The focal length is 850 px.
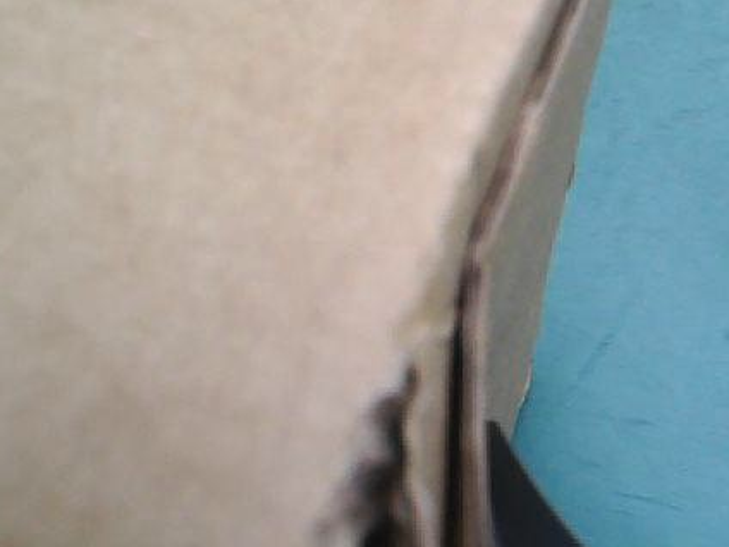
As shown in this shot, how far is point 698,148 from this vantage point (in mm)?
269

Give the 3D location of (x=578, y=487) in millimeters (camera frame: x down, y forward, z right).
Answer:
(62, 246, 62)

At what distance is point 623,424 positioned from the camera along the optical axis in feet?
0.815

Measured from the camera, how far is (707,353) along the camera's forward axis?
9.84 inches

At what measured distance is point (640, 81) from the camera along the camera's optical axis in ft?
0.916

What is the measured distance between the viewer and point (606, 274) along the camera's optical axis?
0.861 ft

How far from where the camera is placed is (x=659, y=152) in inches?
10.66

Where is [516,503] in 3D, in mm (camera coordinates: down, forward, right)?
(26, 94, 17)

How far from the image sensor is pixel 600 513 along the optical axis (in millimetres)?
242

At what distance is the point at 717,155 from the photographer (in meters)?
0.267

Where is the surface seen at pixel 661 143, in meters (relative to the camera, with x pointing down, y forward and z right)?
(-0.042, 0.272, 0.097)

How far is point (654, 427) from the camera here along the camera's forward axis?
9.71 inches
